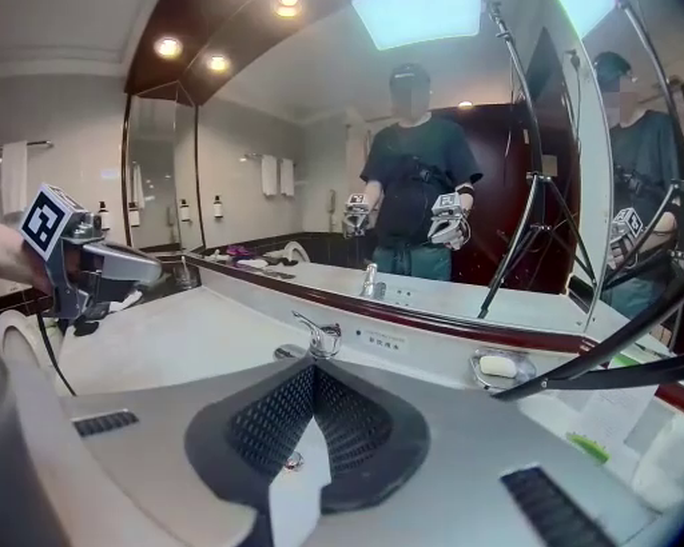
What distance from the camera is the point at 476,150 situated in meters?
1.12

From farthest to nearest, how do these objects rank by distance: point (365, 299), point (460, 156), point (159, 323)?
point (460, 156) > point (159, 323) > point (365, 299)

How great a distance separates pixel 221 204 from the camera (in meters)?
1.28

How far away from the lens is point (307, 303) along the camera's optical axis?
483mm

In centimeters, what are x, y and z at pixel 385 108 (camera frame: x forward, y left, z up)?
(162.9, -47.4, 161.4)

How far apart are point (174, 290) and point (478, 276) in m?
1.76

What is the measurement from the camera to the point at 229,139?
1.23 m

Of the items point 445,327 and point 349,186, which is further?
point 349,186

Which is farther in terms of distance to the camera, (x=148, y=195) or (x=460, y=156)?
(x=148, y=195)

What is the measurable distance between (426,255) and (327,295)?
25.42 inches

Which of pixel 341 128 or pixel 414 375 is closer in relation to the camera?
pixel 414 375

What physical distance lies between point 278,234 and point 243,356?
63.13 inches

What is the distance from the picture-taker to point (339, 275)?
101.3 cm

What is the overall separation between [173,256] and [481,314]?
1.28 meters

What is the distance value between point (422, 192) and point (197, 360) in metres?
0.99

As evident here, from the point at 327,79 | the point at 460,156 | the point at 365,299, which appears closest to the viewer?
the point at 365,299

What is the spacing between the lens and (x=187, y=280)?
2.602ft

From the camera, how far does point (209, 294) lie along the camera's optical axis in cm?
74.1

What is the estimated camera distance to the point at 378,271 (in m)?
1.06

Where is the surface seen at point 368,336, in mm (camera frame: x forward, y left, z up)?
(423, -56, -134)

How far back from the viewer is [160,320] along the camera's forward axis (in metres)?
0.51

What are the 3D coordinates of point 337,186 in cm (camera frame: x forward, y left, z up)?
(184.1, 3.4, 84.3)

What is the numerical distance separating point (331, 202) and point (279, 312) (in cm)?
158.5
